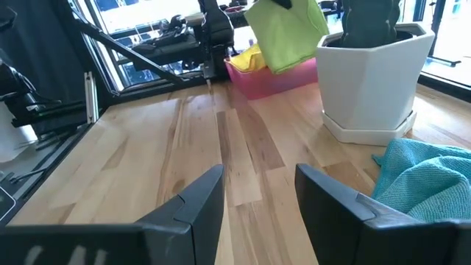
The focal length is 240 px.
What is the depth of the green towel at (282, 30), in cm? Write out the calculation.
Real span ≈ 13.4 cm
Endpoints: (258, 42), (322, 13)
Span in the image = √((322 − 258)² + (42 − 13)²) = 70 px
Distance = focal length × real span ÷ span in the image = 240 × 13.4 ÷ 70 = 45.9 cm
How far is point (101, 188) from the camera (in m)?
0.363
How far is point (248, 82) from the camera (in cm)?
52.8
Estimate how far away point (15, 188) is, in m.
0.373
